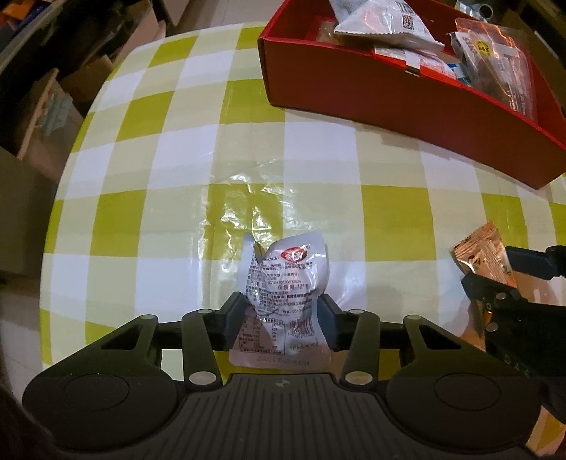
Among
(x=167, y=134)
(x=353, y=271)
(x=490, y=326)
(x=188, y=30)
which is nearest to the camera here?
(x=490, y=326)

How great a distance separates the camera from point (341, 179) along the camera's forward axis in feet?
0.600

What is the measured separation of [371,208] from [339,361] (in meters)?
0.105

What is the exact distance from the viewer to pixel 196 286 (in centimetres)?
17.1

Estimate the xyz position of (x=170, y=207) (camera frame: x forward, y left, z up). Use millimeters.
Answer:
(185, 84, 24)

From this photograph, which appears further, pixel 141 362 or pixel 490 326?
pixel 490 326

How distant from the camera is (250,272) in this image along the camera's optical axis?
156 mm

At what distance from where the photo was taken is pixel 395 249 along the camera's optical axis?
0.554ft

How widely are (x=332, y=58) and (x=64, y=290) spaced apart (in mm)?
282

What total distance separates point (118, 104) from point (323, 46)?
0.226 meters

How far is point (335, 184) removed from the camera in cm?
18.2

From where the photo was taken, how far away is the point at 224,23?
2.055ft

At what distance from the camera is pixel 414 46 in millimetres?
121

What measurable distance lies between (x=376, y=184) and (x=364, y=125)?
2.15 inches

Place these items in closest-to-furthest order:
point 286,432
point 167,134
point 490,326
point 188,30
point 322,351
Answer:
point 286,432, point 490,326, point 322,351, point 167,134, point 188,30

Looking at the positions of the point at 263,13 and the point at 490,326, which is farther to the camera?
the point at 263,13

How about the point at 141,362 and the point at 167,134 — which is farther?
the point at 167,134

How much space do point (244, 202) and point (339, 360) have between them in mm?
124

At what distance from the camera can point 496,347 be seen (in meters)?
0.087

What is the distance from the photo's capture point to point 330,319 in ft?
0.364

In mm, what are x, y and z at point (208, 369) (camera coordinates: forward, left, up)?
(64, 20, -36)

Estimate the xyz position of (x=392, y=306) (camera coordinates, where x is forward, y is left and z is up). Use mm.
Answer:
(160, -73, -45)

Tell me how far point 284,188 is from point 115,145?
0.172m
